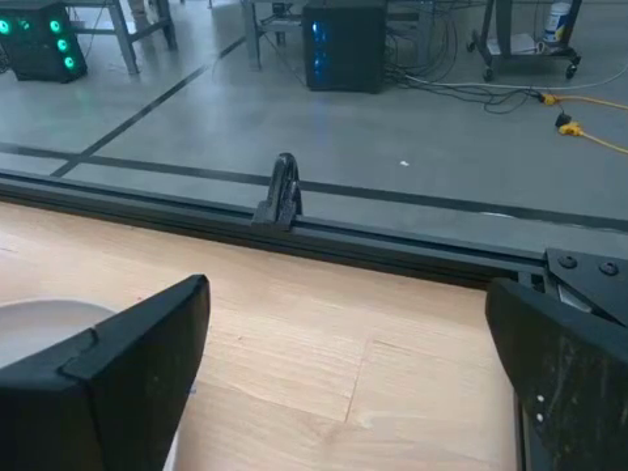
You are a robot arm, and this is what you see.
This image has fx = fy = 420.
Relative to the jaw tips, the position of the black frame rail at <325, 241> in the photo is higher.
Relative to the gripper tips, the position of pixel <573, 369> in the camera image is lower.
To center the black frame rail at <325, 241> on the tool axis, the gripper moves 0.1 cm left and 4.4 cm down.
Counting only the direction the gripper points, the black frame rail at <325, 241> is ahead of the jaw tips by 15.9 cm.
